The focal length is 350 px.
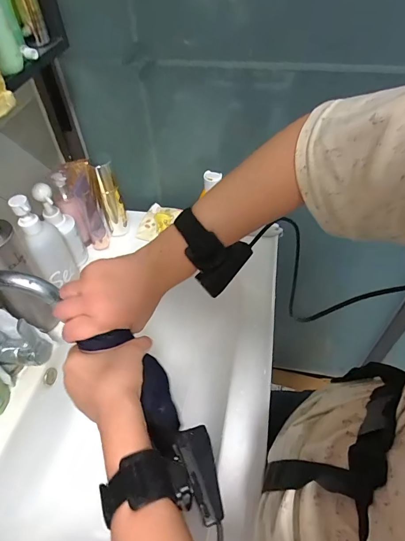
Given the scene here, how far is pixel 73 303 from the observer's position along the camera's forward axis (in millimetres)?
352

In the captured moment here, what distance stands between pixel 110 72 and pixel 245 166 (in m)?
0.531

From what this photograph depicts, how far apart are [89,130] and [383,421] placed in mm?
801

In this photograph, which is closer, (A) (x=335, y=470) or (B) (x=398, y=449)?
(B) (x=398, y=449)

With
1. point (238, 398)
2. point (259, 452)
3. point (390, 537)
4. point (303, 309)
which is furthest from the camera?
point (303, 309)

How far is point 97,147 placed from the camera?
84.6 cm

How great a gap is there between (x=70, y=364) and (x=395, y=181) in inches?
12.91

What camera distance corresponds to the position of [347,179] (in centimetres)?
29.7

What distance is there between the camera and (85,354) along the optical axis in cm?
34.8

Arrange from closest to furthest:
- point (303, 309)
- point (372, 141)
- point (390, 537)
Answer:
point (390, 537)
point (372, 141)
point (303, 309)

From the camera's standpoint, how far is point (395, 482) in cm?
25.1

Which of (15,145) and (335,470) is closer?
(335,470)

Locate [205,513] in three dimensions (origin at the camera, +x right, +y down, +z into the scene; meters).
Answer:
(0.002, 0.184, 0.264)

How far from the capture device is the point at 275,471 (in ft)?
1.276

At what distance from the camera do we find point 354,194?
29.5cm

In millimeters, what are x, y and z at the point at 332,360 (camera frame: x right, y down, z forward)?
(479, 331, 1283)

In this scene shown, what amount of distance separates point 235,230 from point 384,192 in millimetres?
133

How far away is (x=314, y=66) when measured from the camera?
561 mm

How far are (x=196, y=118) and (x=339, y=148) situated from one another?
0.951m

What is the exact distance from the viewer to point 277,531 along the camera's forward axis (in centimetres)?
32.6

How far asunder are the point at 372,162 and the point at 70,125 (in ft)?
2.098

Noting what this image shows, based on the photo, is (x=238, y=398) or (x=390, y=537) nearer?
(x=390, y=537)

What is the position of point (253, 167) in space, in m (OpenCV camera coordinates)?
(0.048, -0.098, 0.330)
